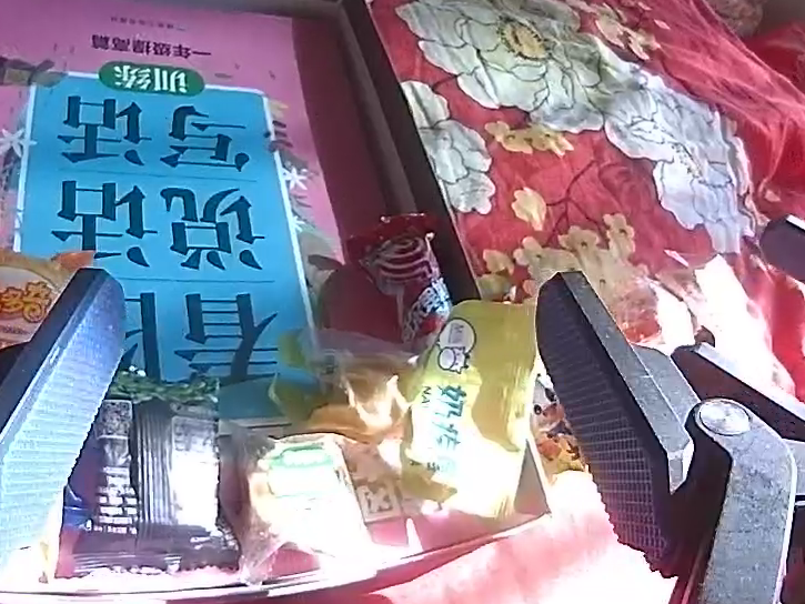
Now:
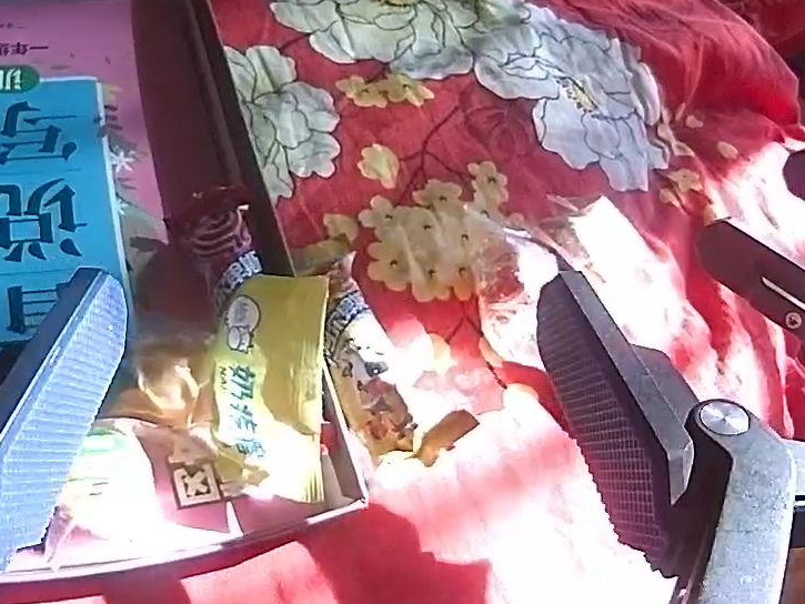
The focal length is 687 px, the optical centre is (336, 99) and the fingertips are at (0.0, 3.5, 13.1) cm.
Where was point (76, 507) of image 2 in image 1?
[284, 524]
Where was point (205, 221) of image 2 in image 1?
[391, 245]
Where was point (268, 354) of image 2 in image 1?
[483, 375]
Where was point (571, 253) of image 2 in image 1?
[696, 302]
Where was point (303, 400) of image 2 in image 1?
[513, 419]
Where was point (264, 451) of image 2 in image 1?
[456, 468]
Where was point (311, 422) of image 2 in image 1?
[518, 440]
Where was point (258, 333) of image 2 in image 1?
[474, 355]
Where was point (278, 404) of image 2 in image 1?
[487, 423]
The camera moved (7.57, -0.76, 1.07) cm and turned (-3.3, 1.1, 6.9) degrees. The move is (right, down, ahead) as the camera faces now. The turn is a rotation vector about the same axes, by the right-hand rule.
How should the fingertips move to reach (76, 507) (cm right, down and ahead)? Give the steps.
Same point in image 1: (284, 524)
Lens distortion: too large to triangulate
Depth ≈ 17.2 cm
Right of the camera ≈ -8.0 cm
Down from the camera ≈ 12.5 cm
From the fingertips = (right, down, depth) - fingertips = (-8.0, 12.5, 17.2) - (0.0, 3.5, 13.1) = (-8.0, 9.0, 4.1) cm
Between the fingers? no
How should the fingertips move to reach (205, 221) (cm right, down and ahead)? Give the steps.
Same point in image 1: (391, 245)
Lens distortion: small
Without the rotation = (391, 245) rotated by (3.3, -1.1, -6.9) degrees = (392, 197)
Disparity in x = 392 - 205 = 187 px
Pixels from centre = 392 - 336 = 56 px
Depth = (focal length * move right - pixels from centre * move ahead) / disparity = (687 * 7.57 - 56 * 1.07) / 187 = (5200.59 - 59.92) / 187 = 5140.67 / 187 = 27.5 cm
Right of the camera ≈ -5.4 cm
Down from the camera ≈ 5.0 cm
From the fingertips = (right, down, depth) - fingertips = (-5.4, 5.0, 27.5) - (0.0, 3.5, 13.1) = (-5.4, 1.5, 14.4) cm
Between the fingers? no
